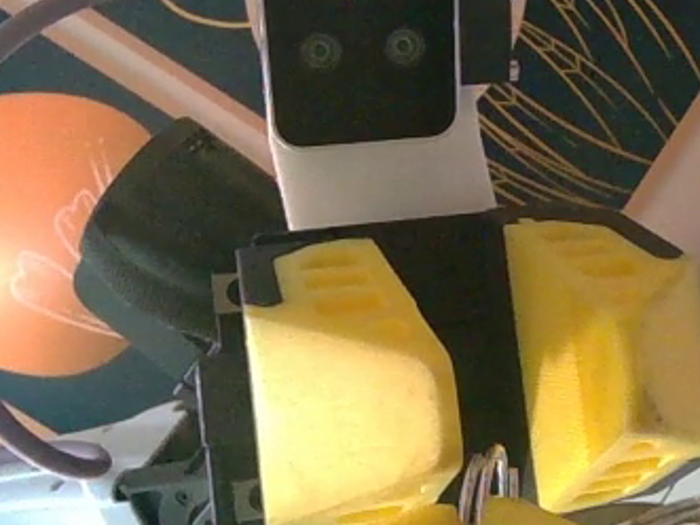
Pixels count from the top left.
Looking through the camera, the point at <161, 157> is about 25.8 centimetres away.
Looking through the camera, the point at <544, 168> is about 74.0 centimetres away.
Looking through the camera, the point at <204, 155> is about 26.4 centimetres away.
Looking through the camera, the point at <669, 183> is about 72.4 centimetres away.
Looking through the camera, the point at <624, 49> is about 72.1 centimetres away.
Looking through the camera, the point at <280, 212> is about 26.4 centimetres away.
